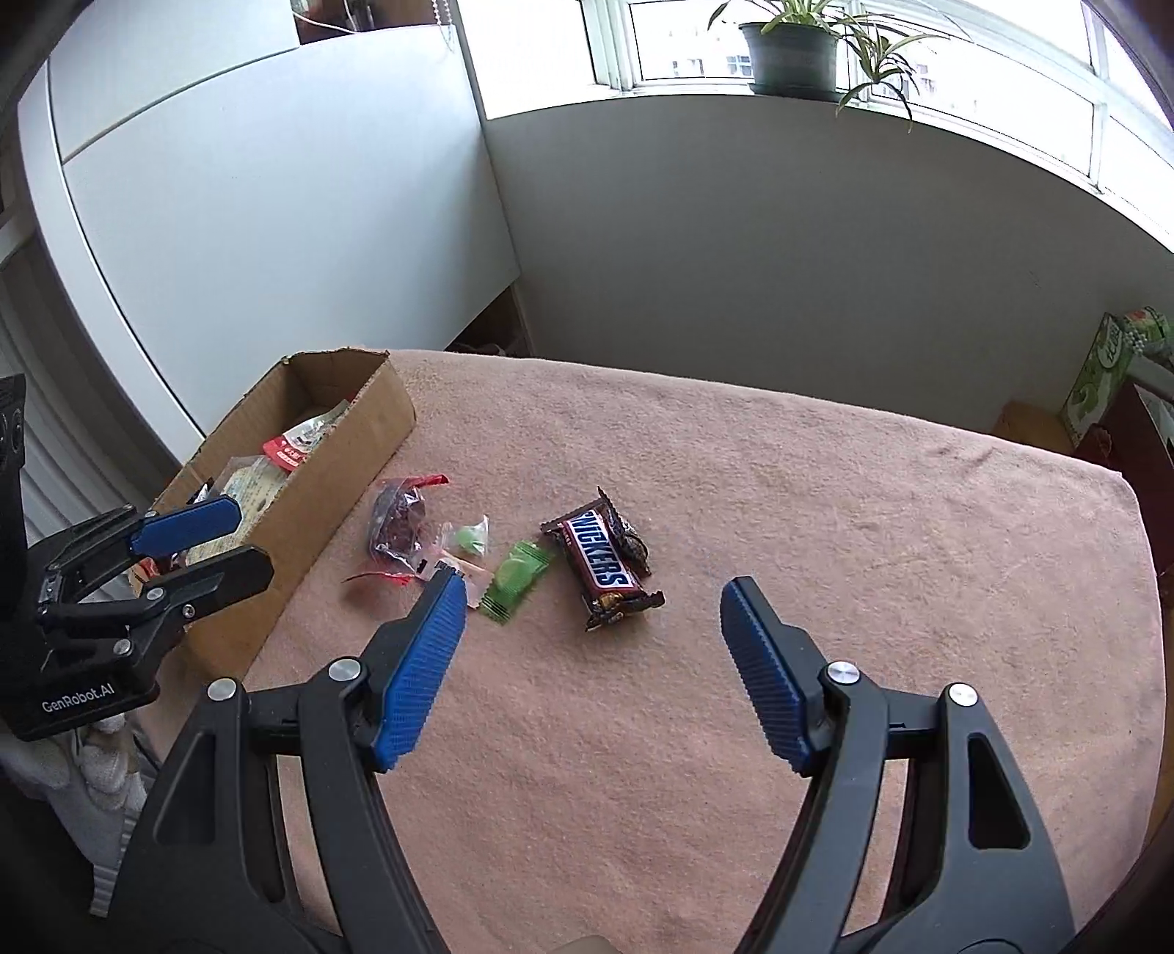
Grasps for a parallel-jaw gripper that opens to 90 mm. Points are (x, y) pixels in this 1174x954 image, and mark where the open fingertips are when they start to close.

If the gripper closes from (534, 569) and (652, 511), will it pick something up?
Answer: Yes

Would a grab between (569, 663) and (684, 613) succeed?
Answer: No

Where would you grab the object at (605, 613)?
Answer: [[553, 580], [656, 534]]

